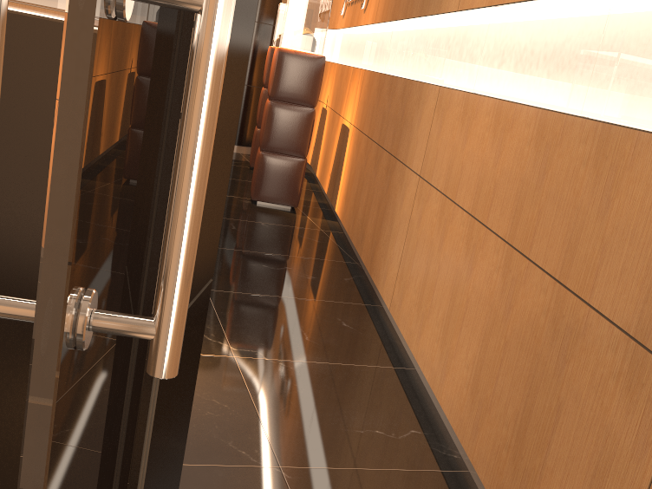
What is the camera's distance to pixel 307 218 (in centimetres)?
735

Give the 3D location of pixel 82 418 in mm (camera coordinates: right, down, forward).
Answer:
(-215, 154, 672)

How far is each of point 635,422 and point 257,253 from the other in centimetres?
403

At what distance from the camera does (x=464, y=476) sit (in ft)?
10.0

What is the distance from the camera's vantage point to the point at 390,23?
6.17 meters

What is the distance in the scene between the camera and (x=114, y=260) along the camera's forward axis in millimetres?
725

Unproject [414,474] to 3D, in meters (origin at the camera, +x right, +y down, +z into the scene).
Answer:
(0.35, 0.90, 2.98)

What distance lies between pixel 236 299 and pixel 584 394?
2.73m

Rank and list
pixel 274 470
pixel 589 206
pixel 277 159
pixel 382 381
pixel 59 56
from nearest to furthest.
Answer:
pixel 59 56, pixel 589 206, pixel 274 470, pixel 382 381, pixel 277 159

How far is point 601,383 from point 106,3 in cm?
194

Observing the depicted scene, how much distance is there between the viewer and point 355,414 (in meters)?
3.40

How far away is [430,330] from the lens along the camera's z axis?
3747mm

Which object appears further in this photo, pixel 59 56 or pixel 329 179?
pixel 329 179

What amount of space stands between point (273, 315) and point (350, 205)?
2.32 m

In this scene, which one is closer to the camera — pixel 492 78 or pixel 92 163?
pixel 92 163

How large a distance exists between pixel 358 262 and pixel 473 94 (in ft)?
8.41

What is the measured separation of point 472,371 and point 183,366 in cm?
171

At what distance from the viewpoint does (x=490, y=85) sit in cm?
349

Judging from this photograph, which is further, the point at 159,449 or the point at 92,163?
the point at 159,449

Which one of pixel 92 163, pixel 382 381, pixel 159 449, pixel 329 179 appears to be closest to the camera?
pixel 92 163

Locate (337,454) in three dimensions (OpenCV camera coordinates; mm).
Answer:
(46, 830, 3017)

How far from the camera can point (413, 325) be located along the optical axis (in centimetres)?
406

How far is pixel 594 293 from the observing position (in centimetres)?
224
